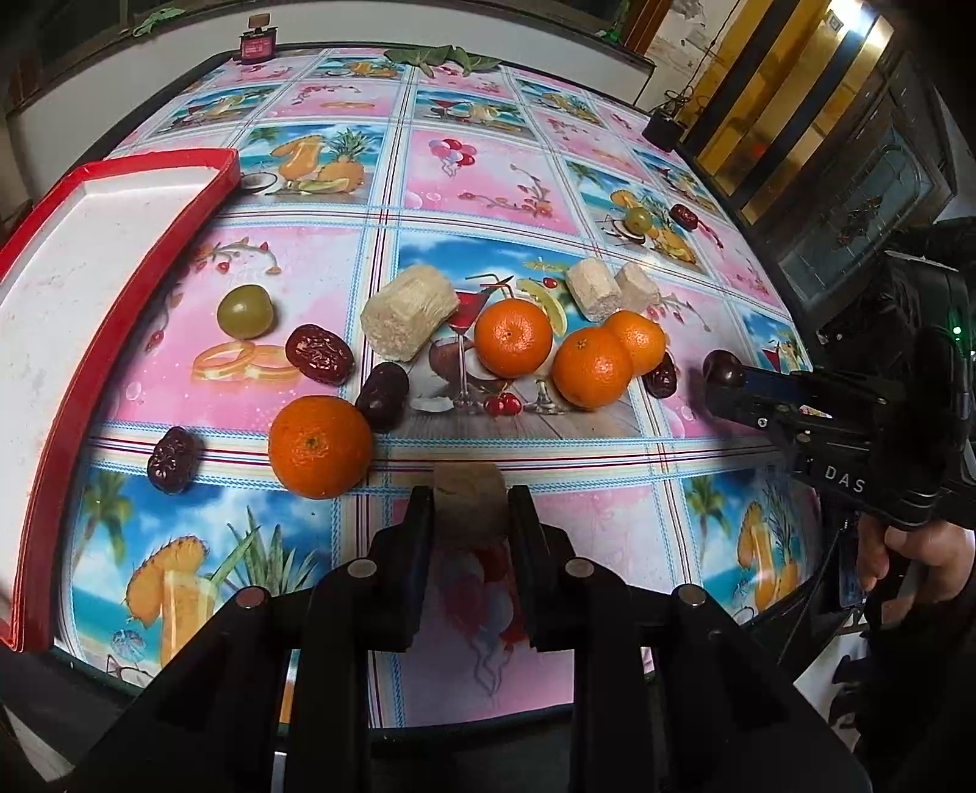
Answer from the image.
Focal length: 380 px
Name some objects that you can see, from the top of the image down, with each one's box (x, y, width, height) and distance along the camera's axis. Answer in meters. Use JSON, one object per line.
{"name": "dark red dried date", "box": [669, 204, 30, 27], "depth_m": 0.300}
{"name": "green grape", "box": [623, 206, 30, 29], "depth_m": 0.257}
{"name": "green grape", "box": [217, 284, 57, 56], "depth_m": 0.137}
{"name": "dark red dried date", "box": [285, 324, 69, 62], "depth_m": 0.139}
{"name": "dark red dried date", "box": [641, 352, 37, 47], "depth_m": 0.184}
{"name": "dark red dried date", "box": [355, 362, 54, 70], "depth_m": 0.137}
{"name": "dark red dried date", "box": [146, 426, 52, 69], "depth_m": 0.105}
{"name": "green leaf", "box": [266, 525, 17, 71], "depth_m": 0.114}
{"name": "green leaf", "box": [209, 531, 48, 56], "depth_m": 0.104}

